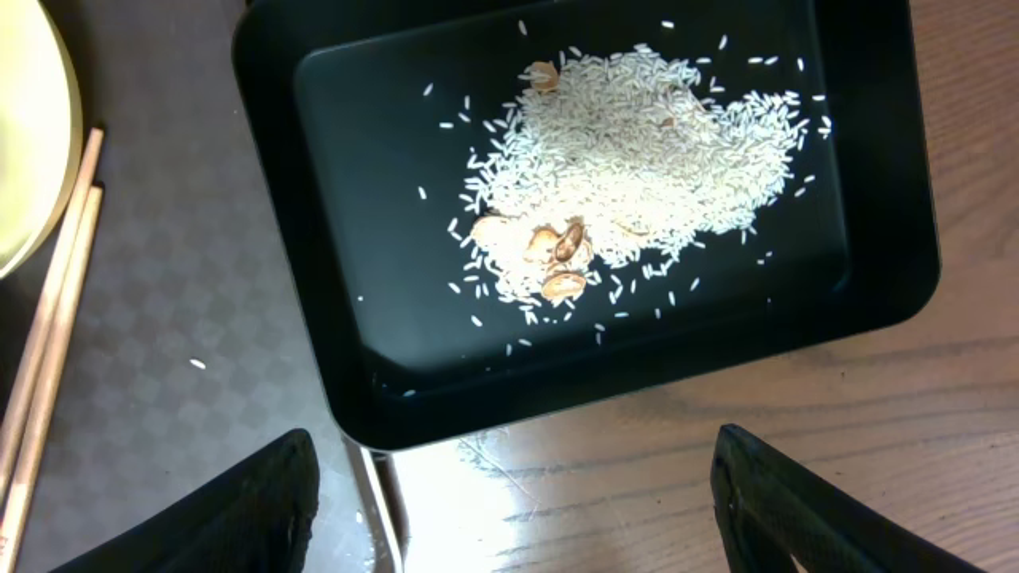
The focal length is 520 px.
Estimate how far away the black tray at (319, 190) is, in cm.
22.4
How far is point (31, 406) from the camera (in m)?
0.24
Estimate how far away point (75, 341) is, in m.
0.24
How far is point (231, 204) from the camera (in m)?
0.24
